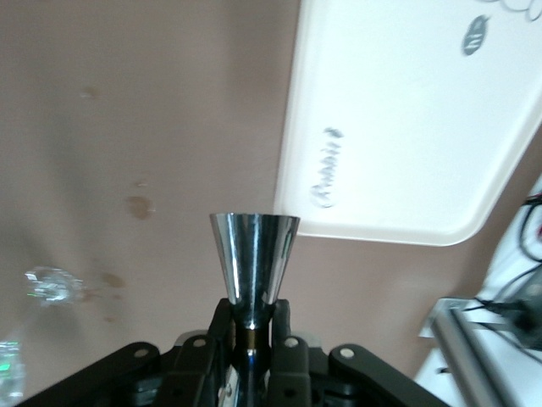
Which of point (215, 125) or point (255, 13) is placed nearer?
point (255, 13)

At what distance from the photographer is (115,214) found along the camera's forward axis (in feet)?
1.167

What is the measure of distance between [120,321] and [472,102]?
494 mm

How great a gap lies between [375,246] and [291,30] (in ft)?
0.799

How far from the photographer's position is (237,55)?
269 millimetres

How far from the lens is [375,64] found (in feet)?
0.887

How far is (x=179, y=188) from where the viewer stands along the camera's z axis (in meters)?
0.338

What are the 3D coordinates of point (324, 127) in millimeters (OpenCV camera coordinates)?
(47, -73, 300)

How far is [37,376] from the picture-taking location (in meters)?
0.532

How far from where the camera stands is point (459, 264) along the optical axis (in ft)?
1.296

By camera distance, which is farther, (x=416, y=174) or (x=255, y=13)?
(x=416, y=174)

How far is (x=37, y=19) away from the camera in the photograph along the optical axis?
0.834ft

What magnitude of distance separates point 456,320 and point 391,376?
0.389 m

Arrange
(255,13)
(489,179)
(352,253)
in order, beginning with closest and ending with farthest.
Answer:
(255,13) < (489,179) < (352,253)

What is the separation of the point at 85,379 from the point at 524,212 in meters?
0.420

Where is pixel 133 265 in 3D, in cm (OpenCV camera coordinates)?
(-17.0, 7.1, 39.7)

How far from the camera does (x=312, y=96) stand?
28.4 centimetres

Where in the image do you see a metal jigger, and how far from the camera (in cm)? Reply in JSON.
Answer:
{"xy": [252, 259], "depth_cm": 13.1}
